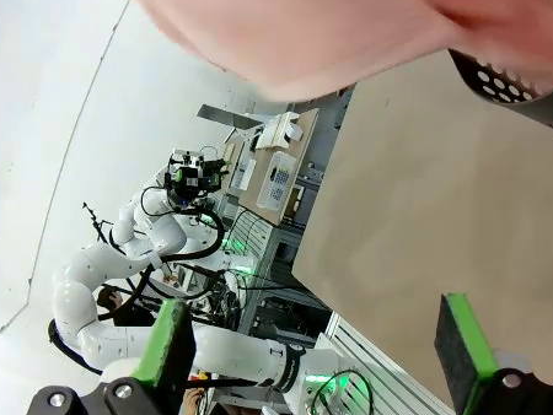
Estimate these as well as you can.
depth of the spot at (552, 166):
0.5 m
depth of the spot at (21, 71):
3.9 m
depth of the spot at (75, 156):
4.2 m
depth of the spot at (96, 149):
4.3 m
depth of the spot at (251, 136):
2.9 m
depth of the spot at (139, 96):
4.3 m
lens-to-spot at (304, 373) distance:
1.1 m
